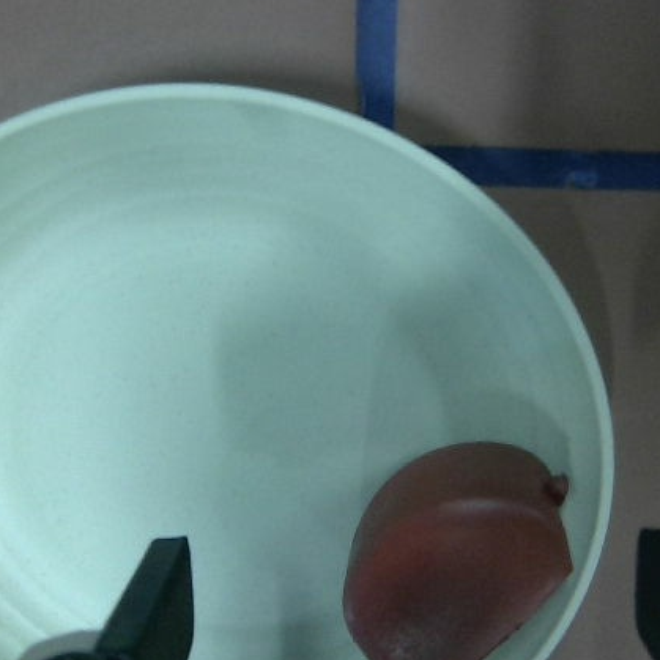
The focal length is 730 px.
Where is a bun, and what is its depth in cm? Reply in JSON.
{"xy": [462, 555], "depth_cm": 17.0}
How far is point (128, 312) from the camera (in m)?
0.191
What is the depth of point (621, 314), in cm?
19.6
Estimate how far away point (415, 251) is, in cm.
18.2
